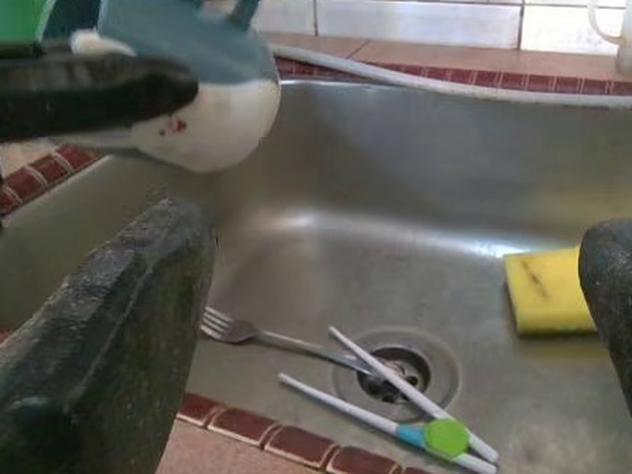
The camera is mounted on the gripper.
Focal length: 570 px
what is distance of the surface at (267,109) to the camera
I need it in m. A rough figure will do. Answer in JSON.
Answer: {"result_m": 0.26}
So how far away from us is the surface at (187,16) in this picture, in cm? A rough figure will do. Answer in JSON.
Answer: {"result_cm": 24}
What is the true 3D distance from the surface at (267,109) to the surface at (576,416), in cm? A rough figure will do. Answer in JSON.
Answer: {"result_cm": 27}
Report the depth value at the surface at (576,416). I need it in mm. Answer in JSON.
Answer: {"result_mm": 359}
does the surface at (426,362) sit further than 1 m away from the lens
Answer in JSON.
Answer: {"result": false}
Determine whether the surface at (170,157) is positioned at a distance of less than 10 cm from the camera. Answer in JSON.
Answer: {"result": false}
